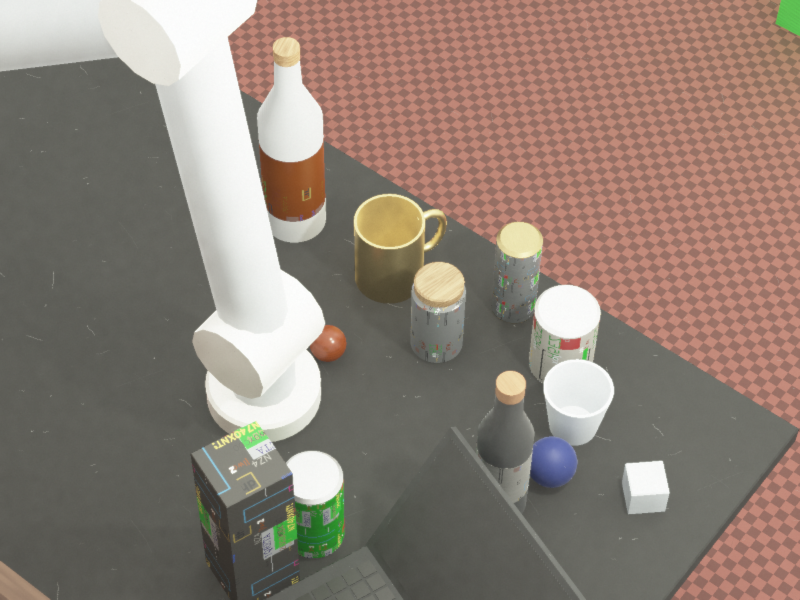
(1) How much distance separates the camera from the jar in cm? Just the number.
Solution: 215
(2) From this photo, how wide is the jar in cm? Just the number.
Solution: 6
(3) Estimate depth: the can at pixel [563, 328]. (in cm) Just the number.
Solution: 213
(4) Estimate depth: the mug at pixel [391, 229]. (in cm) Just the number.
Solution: 230
